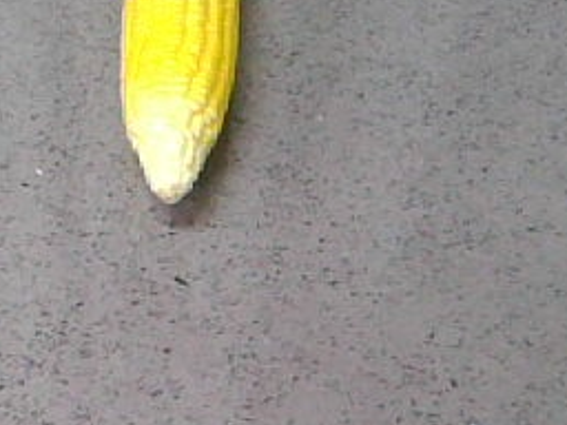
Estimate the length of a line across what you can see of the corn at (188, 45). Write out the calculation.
True span ~ 4.8 cm
Endpoints: (120, 45), (240, 45)
Span in pixels = 240 - 120 = 120 px
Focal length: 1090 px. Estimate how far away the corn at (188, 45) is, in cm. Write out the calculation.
Depth = focal length * true span / span in pixels = 1090 * 4.8 / 120 = 43.6 cm
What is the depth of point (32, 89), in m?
0.468
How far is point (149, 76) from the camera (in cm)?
41.1
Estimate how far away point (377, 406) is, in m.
0.353
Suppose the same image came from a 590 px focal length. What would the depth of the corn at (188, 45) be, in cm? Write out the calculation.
Depth = focal length * true span / span in pixels = 590 * 4.8 / 120 = 23.6 cm
